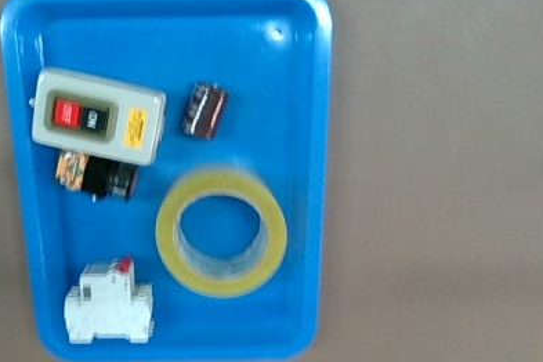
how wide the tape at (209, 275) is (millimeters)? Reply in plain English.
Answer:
Edge to edge, the tape at (209, 275) spans 113 mm.
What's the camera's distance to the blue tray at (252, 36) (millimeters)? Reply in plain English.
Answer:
The blue tray at (252, 36) appears at a camera distance of 446 mm.
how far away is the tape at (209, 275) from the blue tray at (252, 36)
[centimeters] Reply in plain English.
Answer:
The 3D distance between the blue tray at (252, 36) and the tape at (209, 275) comes to 20.8 cm.
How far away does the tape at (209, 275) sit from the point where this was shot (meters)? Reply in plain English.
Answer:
The tape at (209, 275) sits 0.485 m from the camera.
